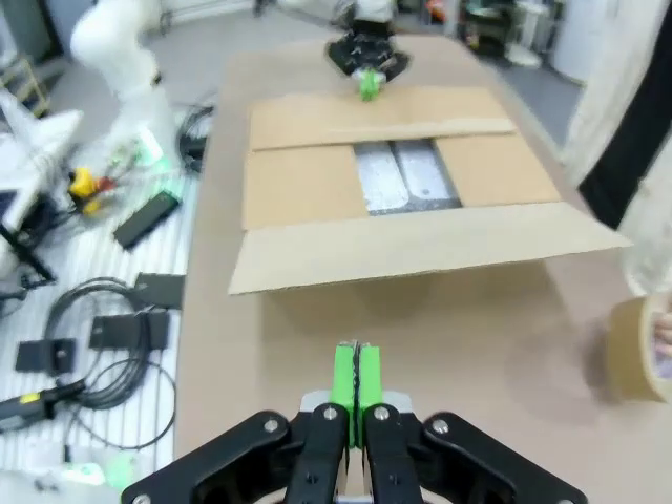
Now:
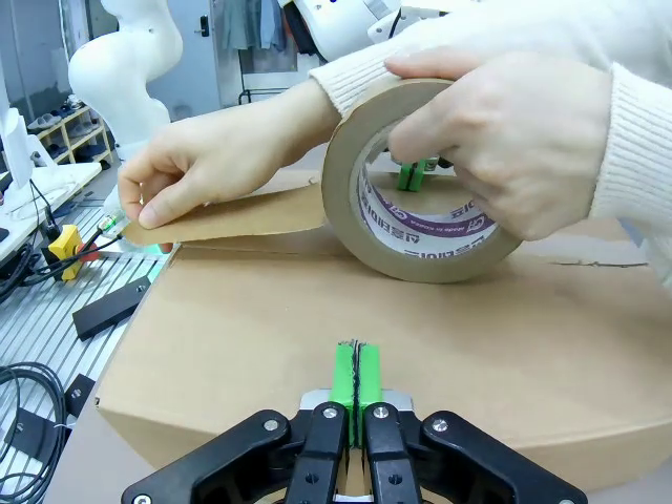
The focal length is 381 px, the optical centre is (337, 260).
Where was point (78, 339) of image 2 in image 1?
[124, 250]
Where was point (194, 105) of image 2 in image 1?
hidden
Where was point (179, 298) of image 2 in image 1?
[262, 175]
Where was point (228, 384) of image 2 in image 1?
[308, 205]
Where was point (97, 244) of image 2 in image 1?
[112, 176]
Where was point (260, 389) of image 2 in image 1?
[323, 203]
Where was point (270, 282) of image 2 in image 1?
[308, 159]
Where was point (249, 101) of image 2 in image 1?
[172, 18]
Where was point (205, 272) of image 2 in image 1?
[269, 160]
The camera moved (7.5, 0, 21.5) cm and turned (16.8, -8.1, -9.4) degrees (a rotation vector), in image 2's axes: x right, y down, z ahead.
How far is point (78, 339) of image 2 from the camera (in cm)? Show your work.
Match in image 1: (124, 250)
Lens distortion: too large to triangulate
Depth by eye ≈ 49.0 cm
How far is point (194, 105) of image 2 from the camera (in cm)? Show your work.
Match in image 1: hidden, so can't triangulate
Depth by eye ≈ 337.2 cm
